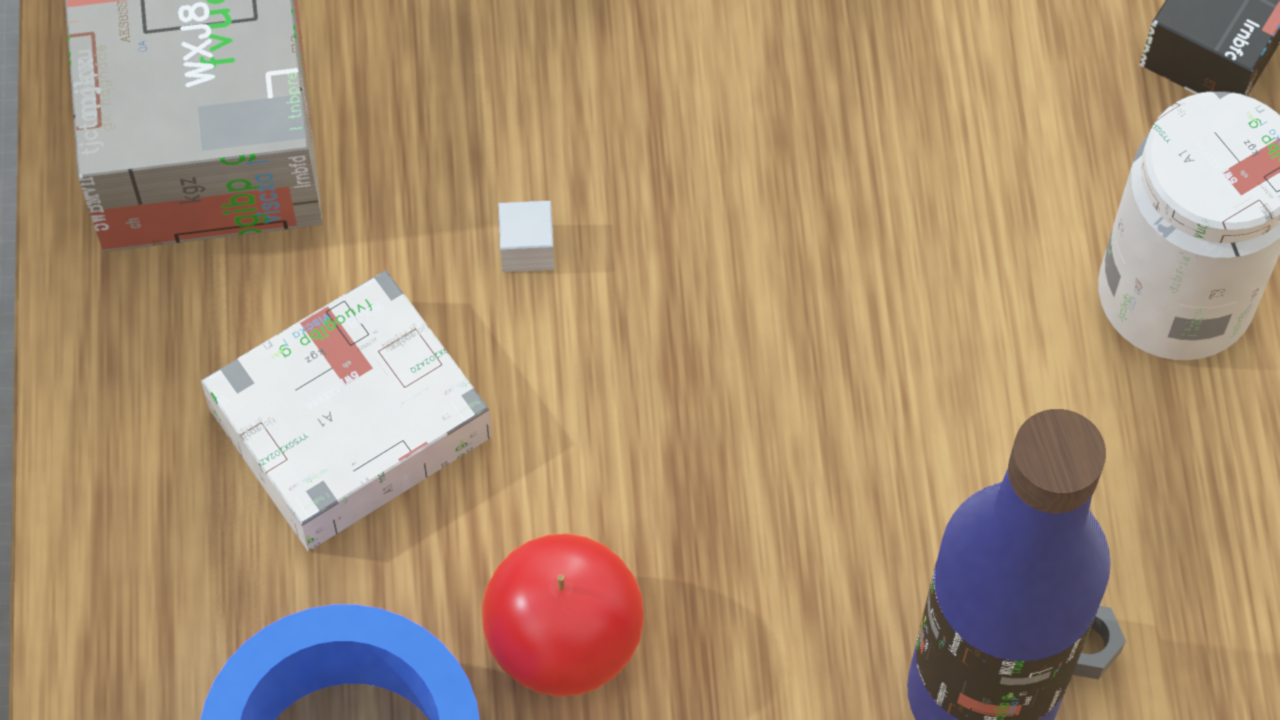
The distance between the lens and the block at (526,236) is 1.2 metres.
From the lens, the bottle at (1016,582) is about 1.0 metres away.
In this image, the depth of the box at (347,409) is roughly 1.2 metres.
The scene depth at the jar at (1196,228) is 1.1 metres.
The photo places the surface at (986,594) at a depth of 1.0 metres.
Measured from the camera, the surface at (108,155) is 1.2 metres away.
From the lens, the surface at (514,241) is about 1.2 metres away.
The z-distance from the camera to the surface at (327,499) is 1.2 metres.
